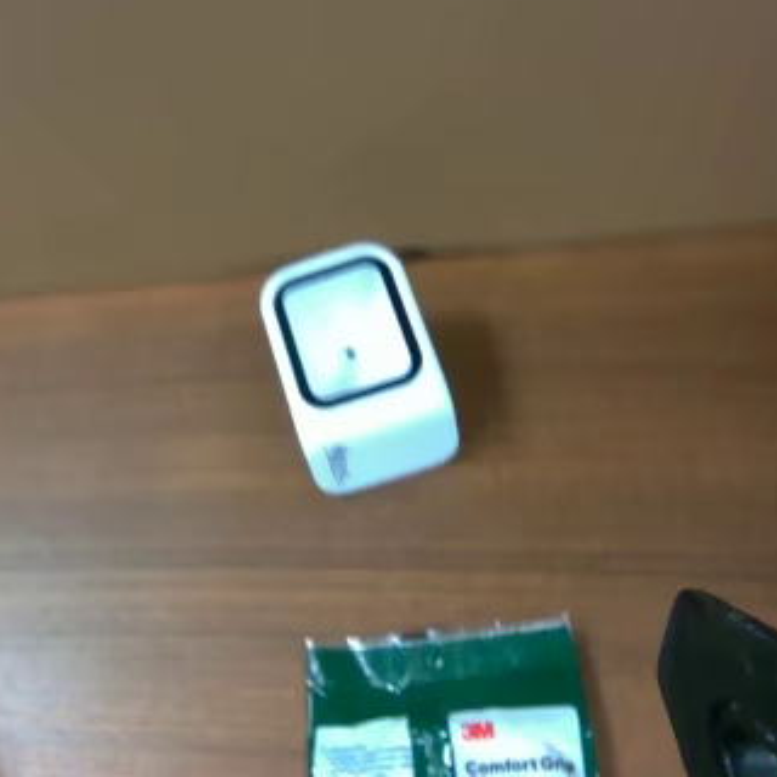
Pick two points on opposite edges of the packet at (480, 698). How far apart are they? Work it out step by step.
Actual span: about 13.6 cm
Edges: (310, 703), (584, 696)
Apparent span = sqrt((584 - 310)^2 + (703 - 696)^2) = 274 px
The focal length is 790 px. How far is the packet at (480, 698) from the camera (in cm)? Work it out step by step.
Depth = focal length * actual span / apparent span = 790 * 13.6 / 274 = 39.2 cm
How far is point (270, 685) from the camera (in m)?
0.423
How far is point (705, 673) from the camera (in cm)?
8.6
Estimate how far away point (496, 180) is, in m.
0.516
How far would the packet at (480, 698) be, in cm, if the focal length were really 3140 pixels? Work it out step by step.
Depth = focal length * actual span / apparent span = 3140 * 13.6 / 274 = 155.9 cm
